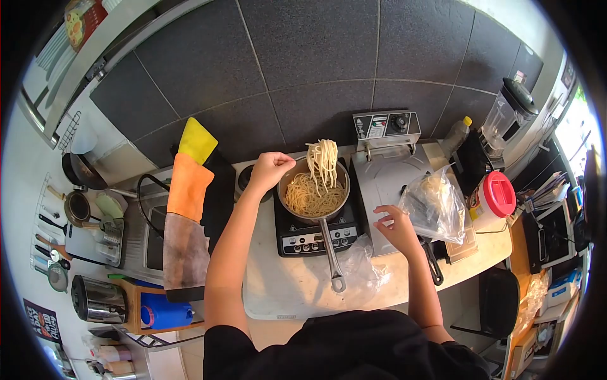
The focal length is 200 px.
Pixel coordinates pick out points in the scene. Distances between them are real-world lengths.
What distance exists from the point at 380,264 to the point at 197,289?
56.7 centimetres

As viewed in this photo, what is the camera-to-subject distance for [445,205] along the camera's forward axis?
40.0 centimetres

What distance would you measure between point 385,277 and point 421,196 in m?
0.262

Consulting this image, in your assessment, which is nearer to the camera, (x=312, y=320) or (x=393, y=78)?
(x=393, y=78)

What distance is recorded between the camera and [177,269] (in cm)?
34.9

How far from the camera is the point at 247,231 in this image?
1.152 ft

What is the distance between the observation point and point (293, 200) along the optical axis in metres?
0.636

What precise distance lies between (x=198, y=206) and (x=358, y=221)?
1.584 feet

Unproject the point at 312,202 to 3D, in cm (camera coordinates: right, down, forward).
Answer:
(3.6, 2.7, 63.4)

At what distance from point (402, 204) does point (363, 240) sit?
0.491ft

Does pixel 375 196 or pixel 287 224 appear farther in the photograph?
pixel 287 224

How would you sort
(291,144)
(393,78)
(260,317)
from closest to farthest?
(393,78) → (260,317) → (291,144)

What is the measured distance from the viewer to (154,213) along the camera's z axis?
2.520 ft

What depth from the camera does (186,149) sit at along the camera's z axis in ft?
1.472

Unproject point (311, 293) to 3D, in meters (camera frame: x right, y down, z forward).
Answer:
(0.033, 0.325, 0.582)

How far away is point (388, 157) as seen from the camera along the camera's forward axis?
0.576 m

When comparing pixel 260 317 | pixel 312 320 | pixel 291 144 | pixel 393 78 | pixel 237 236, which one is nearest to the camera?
pixel 237 236

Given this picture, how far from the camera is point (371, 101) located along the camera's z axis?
1.722 ft

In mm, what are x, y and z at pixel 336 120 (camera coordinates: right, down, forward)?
(113, -239, 601)

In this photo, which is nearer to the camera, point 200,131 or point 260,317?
point 200,131

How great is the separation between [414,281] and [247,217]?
0.353 m

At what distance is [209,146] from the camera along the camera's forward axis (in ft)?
1.670

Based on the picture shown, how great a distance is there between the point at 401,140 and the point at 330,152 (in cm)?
30.1
